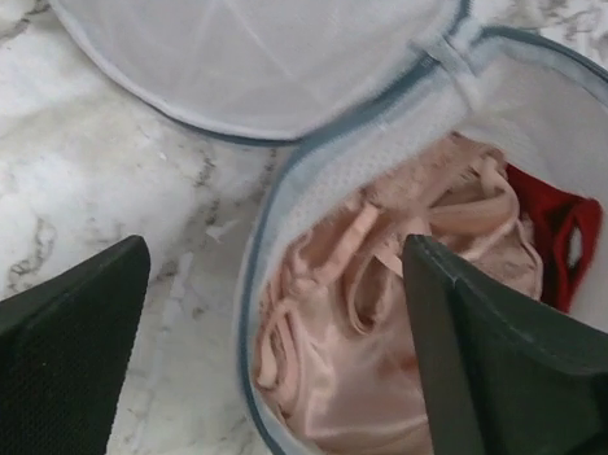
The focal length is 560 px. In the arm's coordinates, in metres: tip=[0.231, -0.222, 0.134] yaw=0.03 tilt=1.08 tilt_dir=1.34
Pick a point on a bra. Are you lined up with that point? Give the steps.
Bra: pixel (357, 338)
Going straight down, the gripper lands at: (167, 252)
Error right in the image ≈ 0.065 m
Error up in the image ≈ -0.036 m
Image right, in the arm's axes = (cos(yaw), sin(yaw)) = (cos(0.03), sin(0.03)) = (1.000, 0.030)
Image up, in the arm's axes = (-sin(yaw), cos(yaw)) = (-0.030, 1.000)
Move = error right · image right + error up · image up = 0.065 · (1.000, 0.030) + (-0.036) · (-0.030, 1.000) = (0.066, -0.034) m
New position = tip + move = (0.231, -0.222) + (0.066, -0.034) = (0.297, -0.256) m
Distance to move = √(0.066² + (-0.034)²) = 0.074 m
Lined up (within 0.02 m)? 0.074 ≥ 0.02, so no
